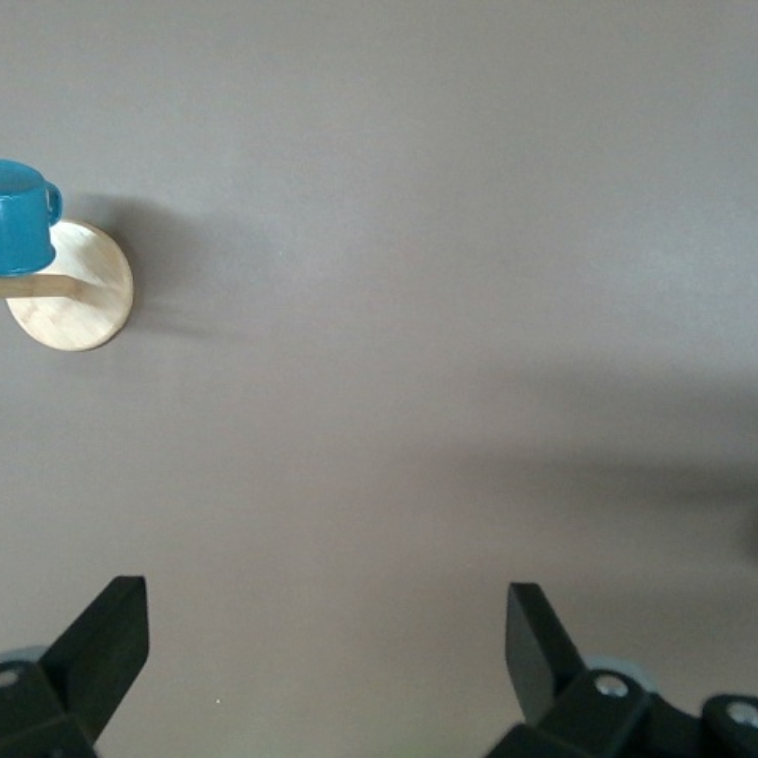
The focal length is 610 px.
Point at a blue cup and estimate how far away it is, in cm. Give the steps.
Position in the image: (5, 209)
Opposite edges: (7, 160), (7, 275)
Apparent size = 275 - 160 = 115 px
Physical size ≈ 9.0 cm
Depth = focal length · physical size / apparent size = 610 · 9.0 / 115 = 47.7 cm
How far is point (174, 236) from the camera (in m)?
0.610
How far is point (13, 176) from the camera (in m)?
0.471
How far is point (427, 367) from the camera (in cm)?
61.8
